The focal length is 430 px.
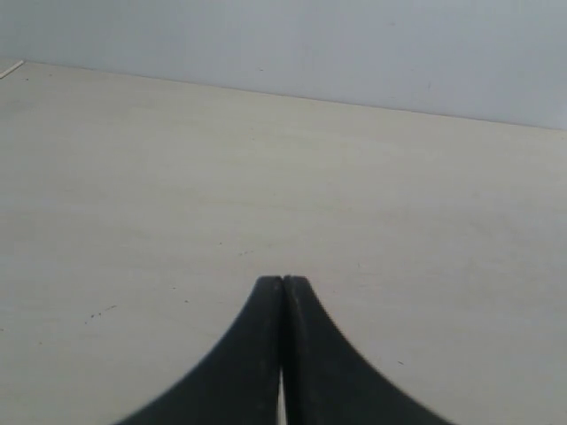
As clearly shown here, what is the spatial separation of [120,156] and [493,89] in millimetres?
534

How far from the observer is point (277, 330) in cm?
9.0

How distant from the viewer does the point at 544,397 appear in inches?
11.85

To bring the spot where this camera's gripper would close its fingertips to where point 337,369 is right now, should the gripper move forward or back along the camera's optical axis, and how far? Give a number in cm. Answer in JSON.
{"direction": "back", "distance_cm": 4.6}

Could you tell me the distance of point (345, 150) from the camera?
1.814ft

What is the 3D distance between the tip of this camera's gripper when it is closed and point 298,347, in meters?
0.04

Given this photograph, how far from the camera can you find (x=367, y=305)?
13.76 inches

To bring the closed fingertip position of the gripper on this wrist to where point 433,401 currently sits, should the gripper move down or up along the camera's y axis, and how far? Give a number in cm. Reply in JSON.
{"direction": "down", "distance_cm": 10.6}

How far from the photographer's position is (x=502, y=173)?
0.55 meters

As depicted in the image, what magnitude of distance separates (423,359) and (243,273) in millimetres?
151

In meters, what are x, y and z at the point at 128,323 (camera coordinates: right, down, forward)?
(-0.108, 0.093, 0.310)

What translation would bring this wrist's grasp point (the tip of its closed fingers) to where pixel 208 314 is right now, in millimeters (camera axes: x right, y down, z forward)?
(-56, 59, 205)

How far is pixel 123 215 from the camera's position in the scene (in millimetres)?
403

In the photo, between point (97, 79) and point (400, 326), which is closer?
point (400, 326)

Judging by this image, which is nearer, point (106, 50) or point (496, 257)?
point (496, 257)

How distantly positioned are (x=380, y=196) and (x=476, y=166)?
0.542ft

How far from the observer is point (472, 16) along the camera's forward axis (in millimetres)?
591

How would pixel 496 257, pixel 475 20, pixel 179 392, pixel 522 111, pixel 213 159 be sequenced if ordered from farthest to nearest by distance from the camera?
1. pixel 522 111
2. pixel 475 20
3. pixel 213 159
4. pixel 496 257
5. pixel 179 392

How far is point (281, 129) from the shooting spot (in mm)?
577

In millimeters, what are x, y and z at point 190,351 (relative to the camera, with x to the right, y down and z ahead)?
(-63, 108, 298)

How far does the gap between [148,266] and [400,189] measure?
0.29 meters

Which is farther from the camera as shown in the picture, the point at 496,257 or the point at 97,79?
the point at 97,79

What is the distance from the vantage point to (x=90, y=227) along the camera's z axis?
15.15 inches

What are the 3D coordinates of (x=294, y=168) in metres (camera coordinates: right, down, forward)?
(0.015, -0.028, 0.504)

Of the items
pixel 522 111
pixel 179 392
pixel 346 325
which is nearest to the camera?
pixel 179 392

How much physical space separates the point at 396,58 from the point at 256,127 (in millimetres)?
233

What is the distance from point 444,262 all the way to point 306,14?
0.38 meters
